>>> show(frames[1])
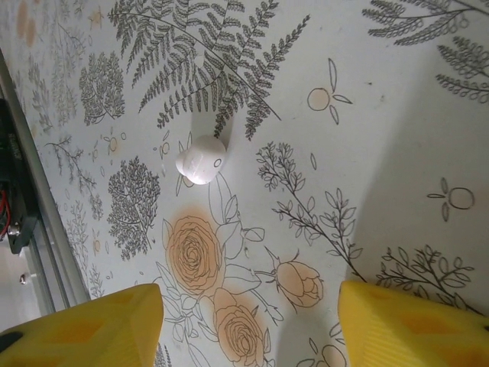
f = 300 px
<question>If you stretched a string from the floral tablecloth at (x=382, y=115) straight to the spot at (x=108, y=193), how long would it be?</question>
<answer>17.3 centimeters</answer>
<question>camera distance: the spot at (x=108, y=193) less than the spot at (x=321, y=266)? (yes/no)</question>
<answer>no</answer>
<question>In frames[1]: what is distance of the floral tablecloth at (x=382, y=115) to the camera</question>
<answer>8.9 centimeters</answer>
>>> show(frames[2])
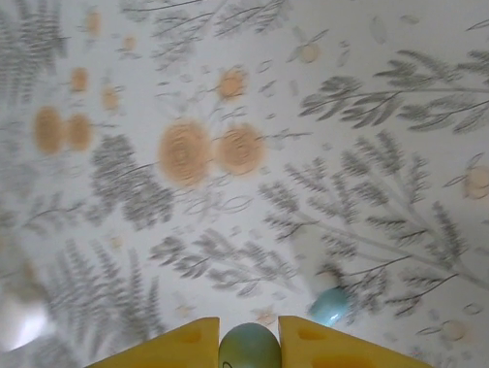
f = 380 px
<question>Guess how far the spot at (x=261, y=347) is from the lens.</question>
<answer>8.4 centimeters</answer>
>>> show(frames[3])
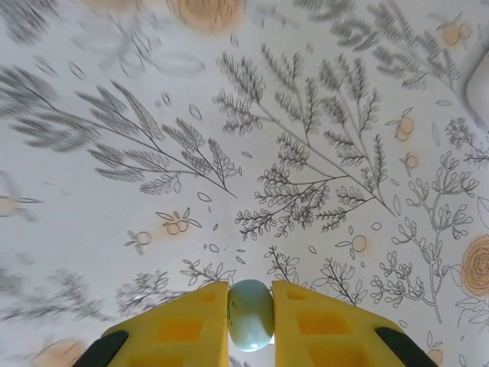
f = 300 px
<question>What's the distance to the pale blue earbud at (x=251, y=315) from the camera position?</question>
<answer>8.2 centimeters</answer>
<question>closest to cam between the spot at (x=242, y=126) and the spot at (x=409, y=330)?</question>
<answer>the spot at (x=242, y=126)</answer>
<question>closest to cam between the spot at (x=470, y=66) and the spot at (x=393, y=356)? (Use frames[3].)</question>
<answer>the spot at (x=393, y=356)</answer>
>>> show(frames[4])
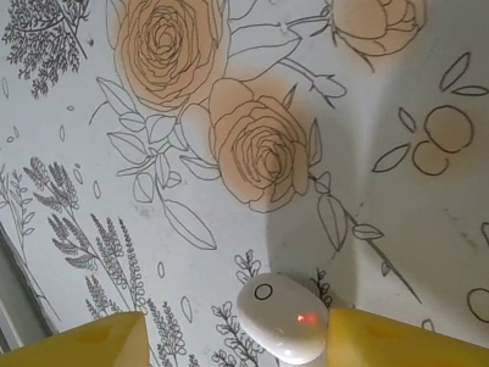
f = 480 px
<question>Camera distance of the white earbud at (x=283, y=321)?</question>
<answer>10.2 centimeters</answer>
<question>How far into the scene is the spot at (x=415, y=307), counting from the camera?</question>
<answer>9.5 centimeters</answer>
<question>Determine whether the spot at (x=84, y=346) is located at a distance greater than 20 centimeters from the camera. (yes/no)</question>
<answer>no</answer>
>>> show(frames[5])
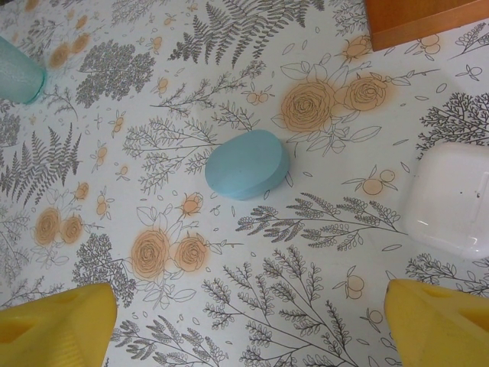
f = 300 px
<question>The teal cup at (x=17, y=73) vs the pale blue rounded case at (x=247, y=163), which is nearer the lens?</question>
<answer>the pale blue rounded case</answer>
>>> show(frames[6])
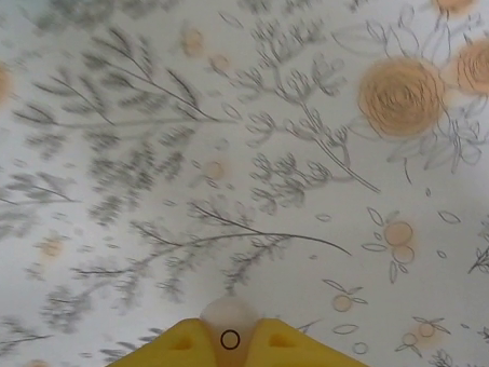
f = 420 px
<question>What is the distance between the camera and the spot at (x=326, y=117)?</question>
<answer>20.9 centimeters</answer>
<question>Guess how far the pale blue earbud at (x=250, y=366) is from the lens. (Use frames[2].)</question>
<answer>8.2 centimeters</answer>
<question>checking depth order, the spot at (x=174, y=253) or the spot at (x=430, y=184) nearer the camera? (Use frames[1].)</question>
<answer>the spot at (x=430, y=184)</answer>
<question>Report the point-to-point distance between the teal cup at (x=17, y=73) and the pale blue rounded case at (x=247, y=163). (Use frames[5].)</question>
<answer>34.6 centimeters</answer>
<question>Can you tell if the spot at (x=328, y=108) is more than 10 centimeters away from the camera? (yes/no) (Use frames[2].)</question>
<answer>yes</answer>
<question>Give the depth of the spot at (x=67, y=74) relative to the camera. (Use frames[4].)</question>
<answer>15.2 centimeters</answer>
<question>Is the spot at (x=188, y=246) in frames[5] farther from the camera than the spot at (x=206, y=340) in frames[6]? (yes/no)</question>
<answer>yes</answer>
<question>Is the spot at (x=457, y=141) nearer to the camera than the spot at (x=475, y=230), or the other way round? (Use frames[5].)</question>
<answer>the spot at (x=475, y=230)</answer>
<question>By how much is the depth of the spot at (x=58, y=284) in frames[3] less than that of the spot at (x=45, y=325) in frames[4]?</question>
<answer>6.3 centimeters</answer>
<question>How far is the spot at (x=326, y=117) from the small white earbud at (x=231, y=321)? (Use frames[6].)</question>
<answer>14.1 centimeters</answer>
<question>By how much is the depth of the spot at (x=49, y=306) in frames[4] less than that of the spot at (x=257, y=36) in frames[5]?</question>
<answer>8.9 centimeters</answer>
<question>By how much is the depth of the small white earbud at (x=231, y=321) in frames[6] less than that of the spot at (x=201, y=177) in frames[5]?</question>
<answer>15.6 centimeters</answer>
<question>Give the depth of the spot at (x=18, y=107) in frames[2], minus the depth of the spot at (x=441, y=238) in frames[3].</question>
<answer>15.9 centimeters</answer>
